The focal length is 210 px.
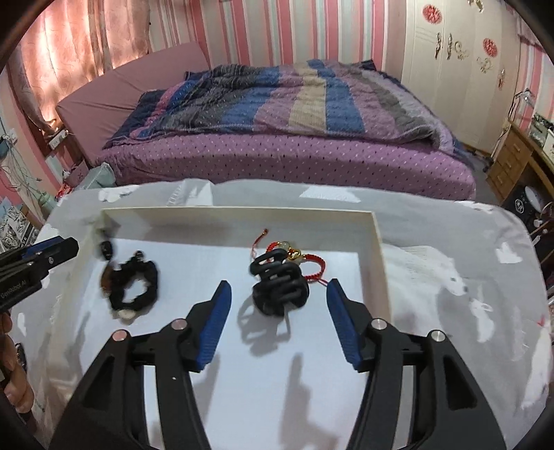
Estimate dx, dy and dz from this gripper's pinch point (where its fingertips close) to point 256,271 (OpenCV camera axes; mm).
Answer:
(-16, -6, 16)

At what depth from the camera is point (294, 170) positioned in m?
0.854

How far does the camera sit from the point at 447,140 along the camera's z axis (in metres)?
0.714

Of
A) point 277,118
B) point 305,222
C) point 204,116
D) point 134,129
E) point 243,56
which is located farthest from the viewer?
point 243,56

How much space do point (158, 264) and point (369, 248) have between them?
211 millimetres

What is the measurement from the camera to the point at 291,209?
0.191m

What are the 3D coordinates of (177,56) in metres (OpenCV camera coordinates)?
(-1.067, -1.823, 1.538)

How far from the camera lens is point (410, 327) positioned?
0.481 feet

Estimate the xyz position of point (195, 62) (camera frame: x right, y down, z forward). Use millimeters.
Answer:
(-967, -1929, 1802)

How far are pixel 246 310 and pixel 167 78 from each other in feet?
7.342

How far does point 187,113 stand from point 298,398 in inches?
51.84

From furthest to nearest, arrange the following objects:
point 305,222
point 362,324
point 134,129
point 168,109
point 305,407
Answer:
point 168,109, point 134,129, point 305,222, point 305,407, point 362,324

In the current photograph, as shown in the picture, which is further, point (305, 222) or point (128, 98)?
point (128, 98)

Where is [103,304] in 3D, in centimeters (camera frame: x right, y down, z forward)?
(-19.8, 8.7, 17.0)

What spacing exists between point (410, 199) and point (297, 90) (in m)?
1.167

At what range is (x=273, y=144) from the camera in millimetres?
826

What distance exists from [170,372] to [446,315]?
0.724 feet

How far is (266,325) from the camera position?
0.532 ft

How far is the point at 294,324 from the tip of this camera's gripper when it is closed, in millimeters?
55

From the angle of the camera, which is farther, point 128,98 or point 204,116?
point 128,98

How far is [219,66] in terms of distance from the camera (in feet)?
4.316

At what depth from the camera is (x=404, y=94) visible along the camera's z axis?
3.616 ft

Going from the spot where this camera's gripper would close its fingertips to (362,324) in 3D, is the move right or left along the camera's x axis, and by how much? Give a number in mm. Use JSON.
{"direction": "right", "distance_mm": 34}

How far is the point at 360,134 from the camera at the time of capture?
76.5cm

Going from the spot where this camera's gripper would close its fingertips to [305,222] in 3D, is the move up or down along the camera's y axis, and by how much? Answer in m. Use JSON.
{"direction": "up", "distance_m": 0.041}

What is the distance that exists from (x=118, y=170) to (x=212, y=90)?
0.836 meters

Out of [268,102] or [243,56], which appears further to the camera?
[243,56]
